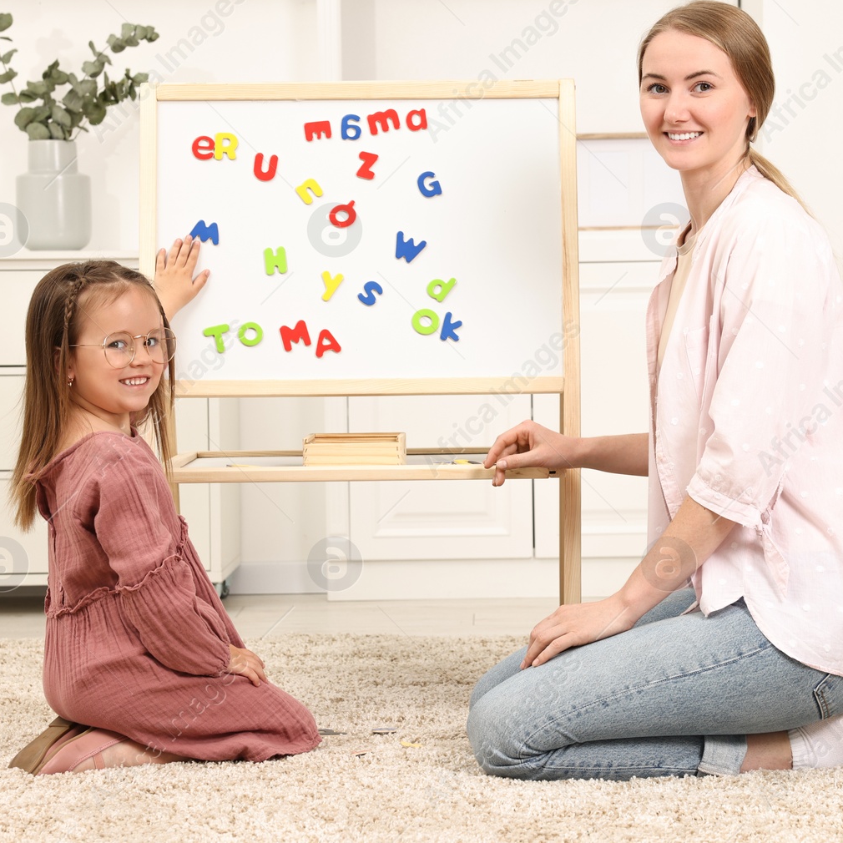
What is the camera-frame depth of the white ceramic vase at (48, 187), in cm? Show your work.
Edge pixels: (53, 139), (53, 249)
True span across the view ≈ 26.0 cm
Span in the image = 249 - 139 = 110 px
Focal length ≈ 1160 px
Depth = focal length × true span / span in the image = 1160 × 26.0 / 110 = 274.2 cm
